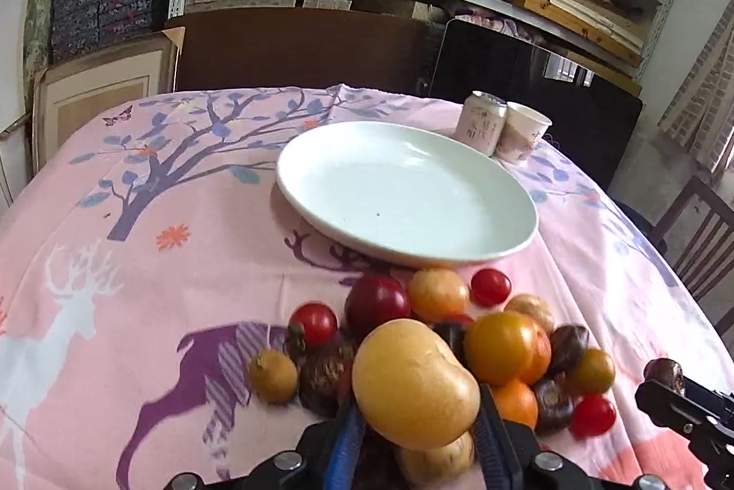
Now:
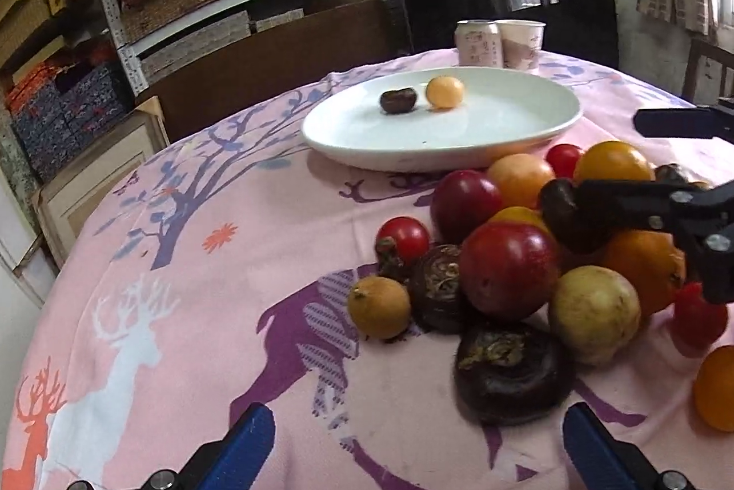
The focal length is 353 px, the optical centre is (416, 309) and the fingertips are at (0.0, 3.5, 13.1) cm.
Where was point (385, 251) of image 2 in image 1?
[294, 332]
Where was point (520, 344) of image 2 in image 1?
[365, 453]
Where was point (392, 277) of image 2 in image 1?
[292, 355]
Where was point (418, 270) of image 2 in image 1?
[313, 360]
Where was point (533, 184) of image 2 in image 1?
[443, 306]
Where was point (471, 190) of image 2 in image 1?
[384, 298]
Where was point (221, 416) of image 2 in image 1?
[133, 412]
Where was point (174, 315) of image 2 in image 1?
[115, 299]
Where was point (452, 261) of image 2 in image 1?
[341, 362]
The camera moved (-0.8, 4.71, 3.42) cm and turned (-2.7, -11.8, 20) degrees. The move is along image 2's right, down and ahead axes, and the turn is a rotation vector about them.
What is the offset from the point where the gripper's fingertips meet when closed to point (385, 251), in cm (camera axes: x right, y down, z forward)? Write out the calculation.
Match in image 1: (294, 332)
Lens distortion: small
Corrected for the turn = (294, 332) rotated by (2.7, 11.8, -20) degrees = (381, 341)
Shift in y = 341 − 251 = 90 px
Pixels from centre = 341 − 309 = 32 px
Depth = (focal length × move down − pixels from centre × move ahead) / shift = (353 × 4.71 − 32 × 3.42) / 90 = (1662.63 − 109.44) / 90 = 1553.19 / 90 = 17.3 cm
Right of the camera = (x − centre x) × depth / focal length = (385 − 416) × 17.3 / 353 = -1.5 cm
Down from the camera = (y − centre y) × depth / focal length = (251 − 309) × 17.3 / 353 = -2.8 cm
Offset = (right, down, depth) − fingertips = (-1.5, -2.8, 17.3) − (0.0, 3.5, 13.1) = (-1.5, -6.3, 4.2) cm
Is that point where the fingertips would close? no
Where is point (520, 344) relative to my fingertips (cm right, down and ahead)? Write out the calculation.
Match in image 1: (365, 453)
Lens distortion: too large to triangulate
Estimated depth ≈ 12.8 cm
Right of the camera = (x − centre x) × depth / focal length = (520 − 416) × 12.8 / 353 = 3.8 cm
Down from the camera = (y − centre y) × depth / focal length = (344 − 309) × 12.8 / 353 = 1.3 cm
Offset = (right, down, depth) − fingertips = (3.8, 1.3, 12.8) − (0.0, 3.5, 13.1) = (3.8, -2.2, -0.3) cm
Is that point where the fingertips would close? no
